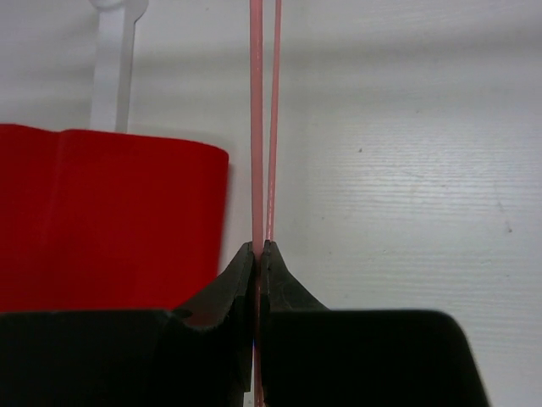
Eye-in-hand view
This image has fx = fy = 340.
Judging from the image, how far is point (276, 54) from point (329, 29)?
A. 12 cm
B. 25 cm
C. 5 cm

C. 5 cm

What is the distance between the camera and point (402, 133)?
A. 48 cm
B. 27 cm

B. 27 cm

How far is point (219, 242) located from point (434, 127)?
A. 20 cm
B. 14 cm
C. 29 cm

A. 20 cm

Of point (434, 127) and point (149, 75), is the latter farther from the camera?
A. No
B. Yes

B. Yes

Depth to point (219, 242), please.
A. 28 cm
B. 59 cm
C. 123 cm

A. 28 cm

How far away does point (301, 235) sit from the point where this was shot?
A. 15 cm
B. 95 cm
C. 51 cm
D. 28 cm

D. 28 cm

